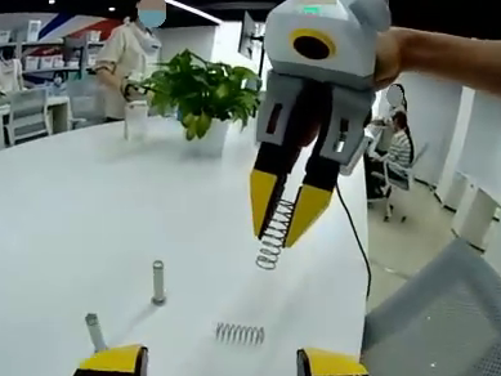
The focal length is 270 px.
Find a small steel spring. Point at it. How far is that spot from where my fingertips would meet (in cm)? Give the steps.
Where the fingertips would meet: at (235, 354), depth ≈ 11.6 cm
Small steel spring: at (229, 332), depth ≈ 28.3 cm
Ahead = object depth - fingertip depth = 28.3 - 11.6 = 16.7 cm
Right of the fingertips ≈ -0.1 cm
Down from the fingertips ≈ 5.8 cm
Distance = √(ahead² + right² + down²) = √(16.7² + (-0.1)² + 5.8²) = 17.7 cm
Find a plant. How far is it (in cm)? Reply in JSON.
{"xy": [210, 90], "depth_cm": 69.7}
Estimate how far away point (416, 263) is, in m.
1.976
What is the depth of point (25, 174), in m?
0.572
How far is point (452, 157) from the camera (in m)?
3.427
